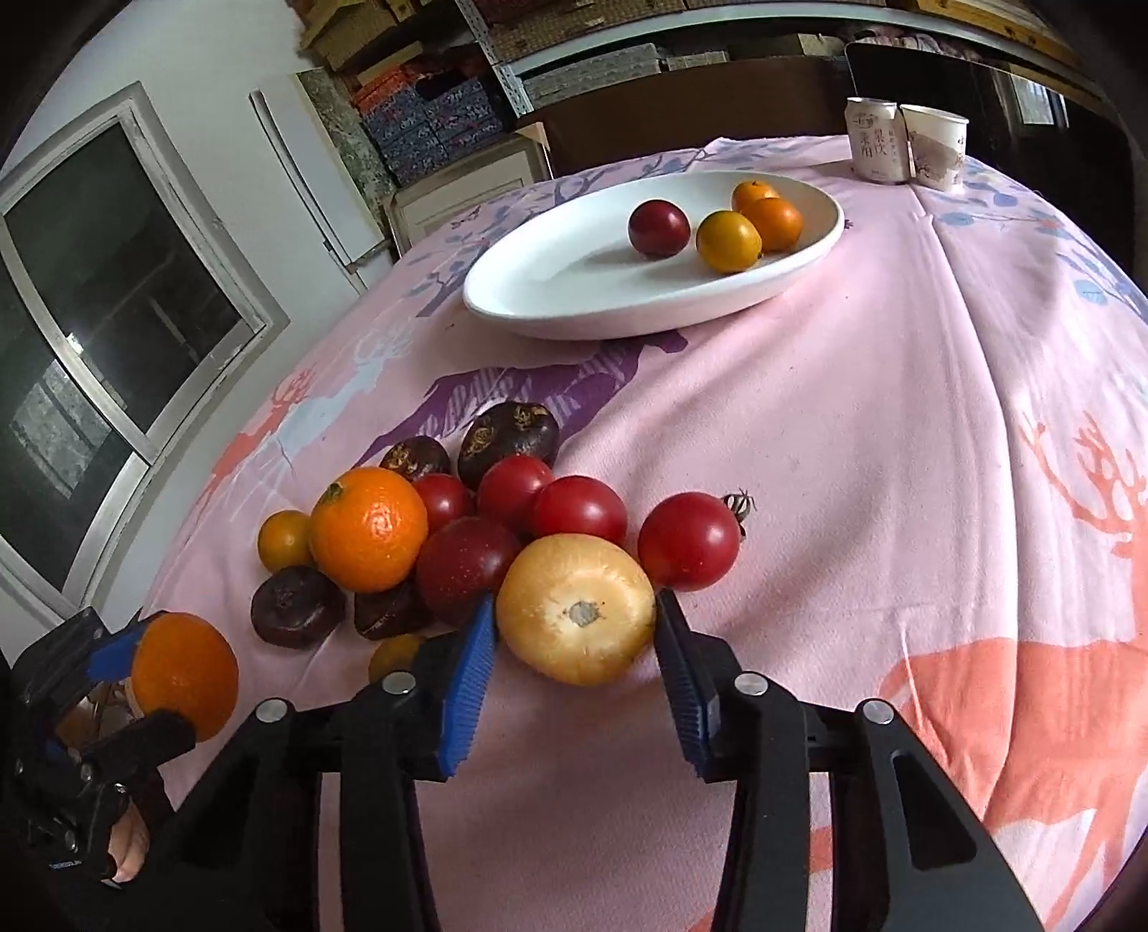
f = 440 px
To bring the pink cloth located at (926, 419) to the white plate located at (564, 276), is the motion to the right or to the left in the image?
left

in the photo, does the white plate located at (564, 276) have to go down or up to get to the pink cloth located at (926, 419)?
down

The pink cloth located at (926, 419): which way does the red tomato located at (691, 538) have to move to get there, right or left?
right

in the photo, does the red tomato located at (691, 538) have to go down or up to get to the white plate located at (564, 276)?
up

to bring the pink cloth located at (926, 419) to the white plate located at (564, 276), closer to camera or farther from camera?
farther

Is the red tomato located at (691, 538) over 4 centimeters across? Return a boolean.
false

